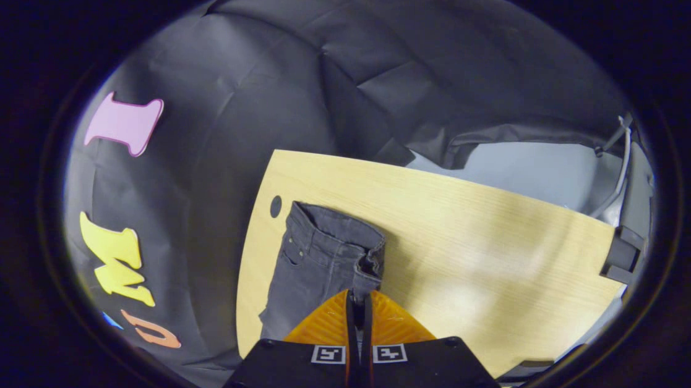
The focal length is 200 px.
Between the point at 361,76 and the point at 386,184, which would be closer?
the point at 386,184

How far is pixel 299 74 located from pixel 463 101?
594 millimetres

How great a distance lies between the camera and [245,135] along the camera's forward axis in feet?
1.620

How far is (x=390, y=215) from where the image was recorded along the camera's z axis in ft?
0.748

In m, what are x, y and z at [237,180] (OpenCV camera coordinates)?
(-0.309, -0.050, 0.513)

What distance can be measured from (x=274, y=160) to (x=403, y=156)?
711mm

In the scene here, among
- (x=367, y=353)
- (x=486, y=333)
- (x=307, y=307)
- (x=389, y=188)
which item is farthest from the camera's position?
(x=307, y=307)

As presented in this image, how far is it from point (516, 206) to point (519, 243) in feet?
0.129

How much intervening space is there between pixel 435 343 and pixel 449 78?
768 mm

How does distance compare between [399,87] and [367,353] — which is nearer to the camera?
[367,353]

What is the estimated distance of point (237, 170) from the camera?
1.662 ft

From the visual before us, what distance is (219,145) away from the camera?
0.450 metres

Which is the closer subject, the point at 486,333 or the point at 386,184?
the point at 486,333

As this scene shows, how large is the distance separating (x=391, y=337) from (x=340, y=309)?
4.1cm

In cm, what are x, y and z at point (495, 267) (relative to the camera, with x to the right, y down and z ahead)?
(13.6, 7.4, 13.1)

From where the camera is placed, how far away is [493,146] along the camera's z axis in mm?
748

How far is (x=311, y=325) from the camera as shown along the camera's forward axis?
0.273 ft

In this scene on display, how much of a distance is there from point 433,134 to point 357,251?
81.1cm

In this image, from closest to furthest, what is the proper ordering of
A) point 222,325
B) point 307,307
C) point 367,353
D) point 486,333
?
point 367,353 → point 486,333 → point 307,307 → point 222,325

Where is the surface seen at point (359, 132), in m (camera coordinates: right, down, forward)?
(0.052, -0.271, 0.739)

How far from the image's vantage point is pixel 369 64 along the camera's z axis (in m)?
0.531

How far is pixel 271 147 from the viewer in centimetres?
55.2

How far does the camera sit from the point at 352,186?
0.283 meters
